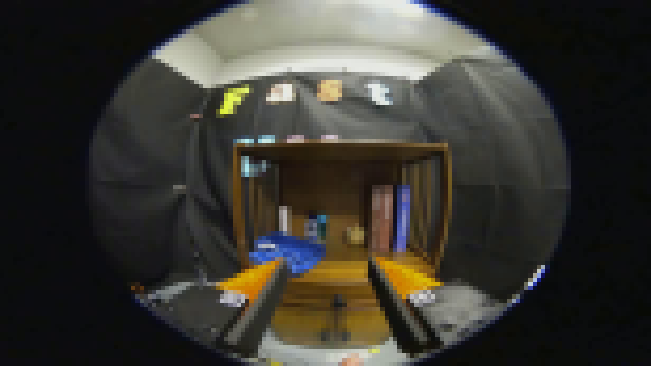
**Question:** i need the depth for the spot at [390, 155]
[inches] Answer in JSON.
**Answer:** {"value_in": 19}

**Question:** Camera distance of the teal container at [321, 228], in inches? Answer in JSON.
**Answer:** {"value_in": 25}

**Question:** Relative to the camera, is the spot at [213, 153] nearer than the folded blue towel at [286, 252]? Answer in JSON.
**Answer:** {"value": false}

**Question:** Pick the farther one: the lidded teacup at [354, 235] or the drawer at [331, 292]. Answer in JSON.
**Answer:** {"value": "lidded teacup"}

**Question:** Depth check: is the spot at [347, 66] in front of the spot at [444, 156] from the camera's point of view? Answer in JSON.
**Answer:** {"value": false}

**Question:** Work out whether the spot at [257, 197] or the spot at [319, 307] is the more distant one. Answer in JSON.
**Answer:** {"value": "spot at [257, 197]"}

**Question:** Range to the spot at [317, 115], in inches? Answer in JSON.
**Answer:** {"value_in": 43}

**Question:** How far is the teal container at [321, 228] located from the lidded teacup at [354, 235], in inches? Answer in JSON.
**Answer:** {"value_in": 5}

